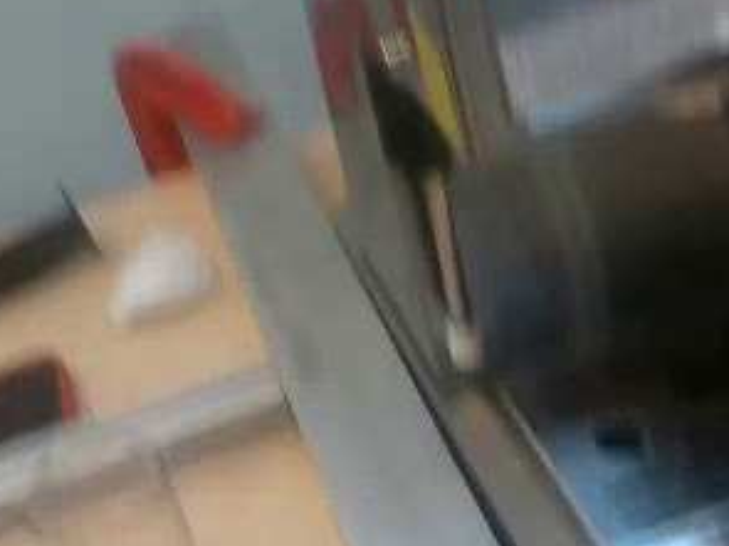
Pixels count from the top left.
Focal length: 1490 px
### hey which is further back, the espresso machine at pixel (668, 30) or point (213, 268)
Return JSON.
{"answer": "point (213, 268)"}

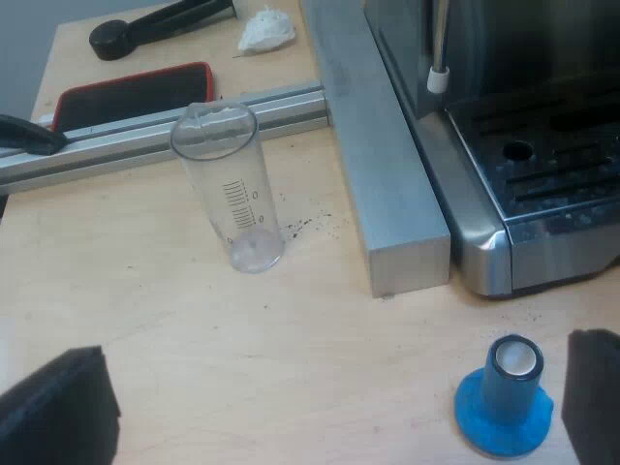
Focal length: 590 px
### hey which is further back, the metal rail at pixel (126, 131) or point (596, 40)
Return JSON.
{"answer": "metal rail at pixel (126, 131)"}

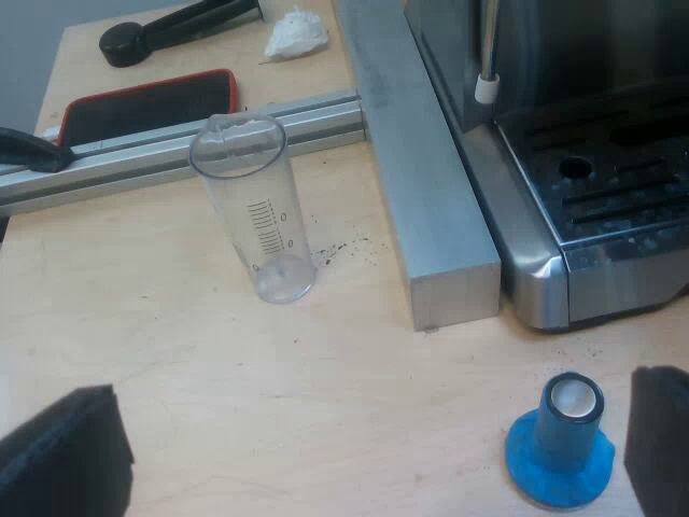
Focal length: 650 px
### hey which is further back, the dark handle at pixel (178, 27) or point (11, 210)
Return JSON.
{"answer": "dark handle at pixel (178, 27)"}

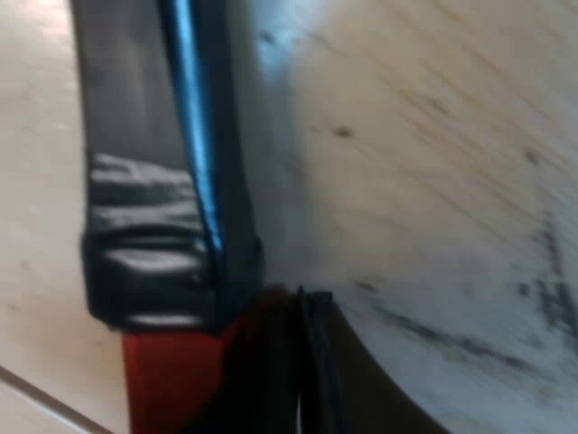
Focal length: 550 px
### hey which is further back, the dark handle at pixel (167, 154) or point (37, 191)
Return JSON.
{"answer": "point (37, 191)"}

